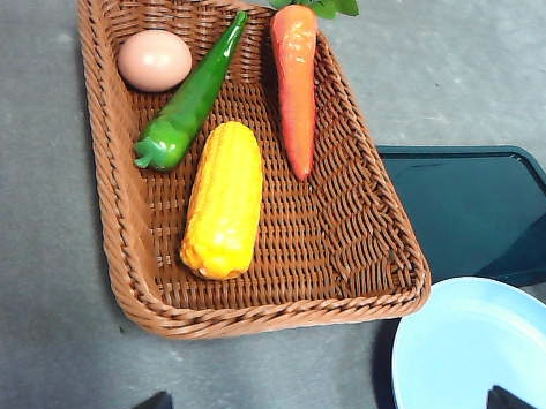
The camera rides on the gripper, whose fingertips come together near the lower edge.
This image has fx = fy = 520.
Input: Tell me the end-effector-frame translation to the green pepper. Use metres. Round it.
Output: left by 0.11, then up by 0.05, then forward by 0.30
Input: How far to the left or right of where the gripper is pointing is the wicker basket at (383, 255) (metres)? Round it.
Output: right by 0.04
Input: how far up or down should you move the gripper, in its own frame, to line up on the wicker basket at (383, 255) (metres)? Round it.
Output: down by 0.04
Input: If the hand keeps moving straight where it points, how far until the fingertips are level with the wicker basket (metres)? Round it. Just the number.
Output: 0.25
